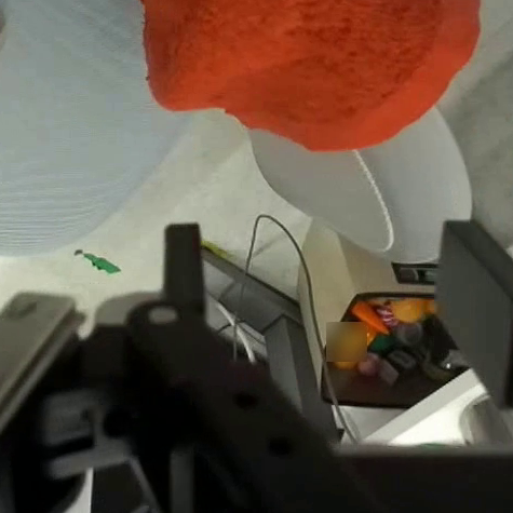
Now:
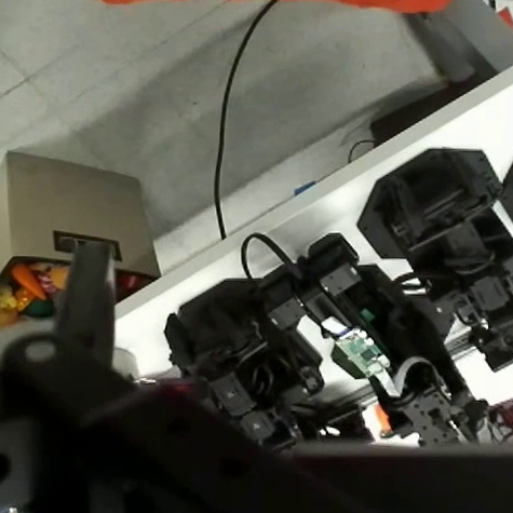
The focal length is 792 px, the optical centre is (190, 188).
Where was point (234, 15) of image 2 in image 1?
out of view
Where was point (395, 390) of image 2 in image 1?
out of view
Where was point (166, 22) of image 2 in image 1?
[483, 24]
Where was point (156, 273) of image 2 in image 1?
hidden
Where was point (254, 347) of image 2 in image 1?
out of view
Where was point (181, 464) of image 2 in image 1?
on the gripper
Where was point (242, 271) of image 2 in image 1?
out of view
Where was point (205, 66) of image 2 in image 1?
out of view
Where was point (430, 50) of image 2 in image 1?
out of view
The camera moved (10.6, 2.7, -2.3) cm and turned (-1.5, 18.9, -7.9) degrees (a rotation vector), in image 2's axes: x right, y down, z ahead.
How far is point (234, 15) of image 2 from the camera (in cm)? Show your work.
Same point in image 1: out of view, so can't triangulate
Depth ≈ 134.5 cm
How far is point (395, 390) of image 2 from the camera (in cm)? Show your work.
Same point in image 1: out of view, so can't triangulate
Depth ≈ 80.9 cm
